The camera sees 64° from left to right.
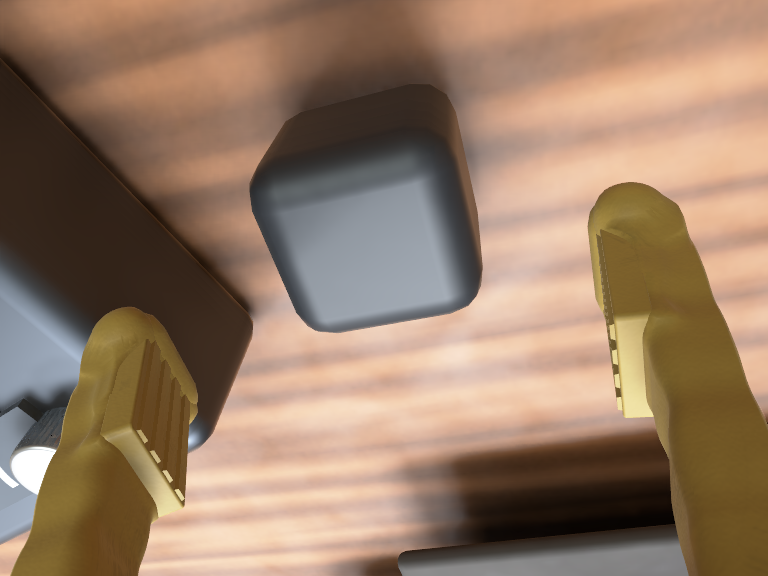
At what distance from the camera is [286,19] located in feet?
0.533

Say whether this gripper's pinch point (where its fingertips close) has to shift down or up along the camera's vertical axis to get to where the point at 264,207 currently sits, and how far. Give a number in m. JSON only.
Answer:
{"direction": "up", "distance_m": 0.022}

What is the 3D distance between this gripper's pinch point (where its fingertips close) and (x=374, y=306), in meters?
0.015

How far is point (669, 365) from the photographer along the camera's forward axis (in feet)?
0.279

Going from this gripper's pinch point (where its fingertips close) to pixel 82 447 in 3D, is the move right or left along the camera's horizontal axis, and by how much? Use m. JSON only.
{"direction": "left", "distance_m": 0.048}

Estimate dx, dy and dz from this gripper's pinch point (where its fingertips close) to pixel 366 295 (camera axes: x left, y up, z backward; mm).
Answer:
(3, 2, -13)

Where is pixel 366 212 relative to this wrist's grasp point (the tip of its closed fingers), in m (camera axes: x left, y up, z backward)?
(0.002, 0.020, -0.001)

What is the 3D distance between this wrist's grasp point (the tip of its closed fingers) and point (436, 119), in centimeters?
4.4

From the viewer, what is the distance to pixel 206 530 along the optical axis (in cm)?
29.5

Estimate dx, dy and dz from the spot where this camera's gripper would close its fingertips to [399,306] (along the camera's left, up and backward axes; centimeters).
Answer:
(-0.5, -0.1, -1.4)

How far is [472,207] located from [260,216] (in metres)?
0.053

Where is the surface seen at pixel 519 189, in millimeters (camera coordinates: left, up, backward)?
(-40, 29, -184)

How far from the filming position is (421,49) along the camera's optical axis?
0.164 meters

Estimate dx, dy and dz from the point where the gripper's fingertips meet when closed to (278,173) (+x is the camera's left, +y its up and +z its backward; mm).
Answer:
(22, 29, -1)

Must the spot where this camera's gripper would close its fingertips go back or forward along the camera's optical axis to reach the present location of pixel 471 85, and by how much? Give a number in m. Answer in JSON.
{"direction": "forward", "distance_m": 0.032}

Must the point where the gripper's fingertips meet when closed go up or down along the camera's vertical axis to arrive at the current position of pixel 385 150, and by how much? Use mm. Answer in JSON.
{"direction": "up", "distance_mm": 33}

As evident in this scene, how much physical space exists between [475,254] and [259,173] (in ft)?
0.176

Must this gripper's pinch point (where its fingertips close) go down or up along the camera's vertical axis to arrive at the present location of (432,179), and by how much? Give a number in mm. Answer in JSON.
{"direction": "up", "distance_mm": 27}

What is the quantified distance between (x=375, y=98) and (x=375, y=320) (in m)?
0.056

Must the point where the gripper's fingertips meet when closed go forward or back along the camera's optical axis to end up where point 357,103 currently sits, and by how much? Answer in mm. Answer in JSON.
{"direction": "forward", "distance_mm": 22}
